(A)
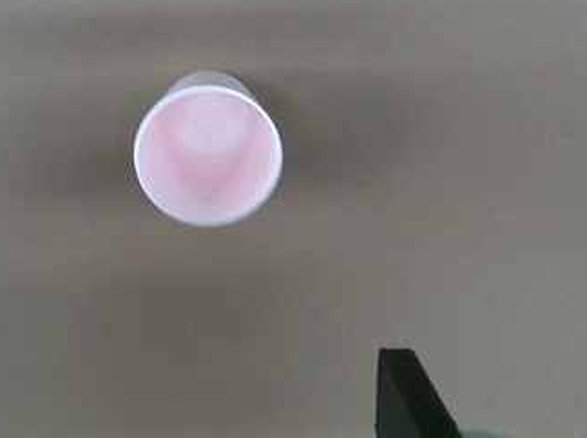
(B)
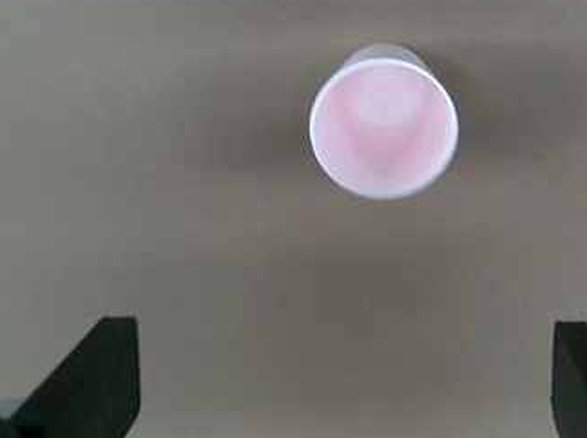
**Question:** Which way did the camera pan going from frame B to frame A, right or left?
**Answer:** right

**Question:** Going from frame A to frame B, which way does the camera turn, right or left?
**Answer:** left

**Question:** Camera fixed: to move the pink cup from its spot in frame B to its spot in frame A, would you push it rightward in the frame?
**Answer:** no

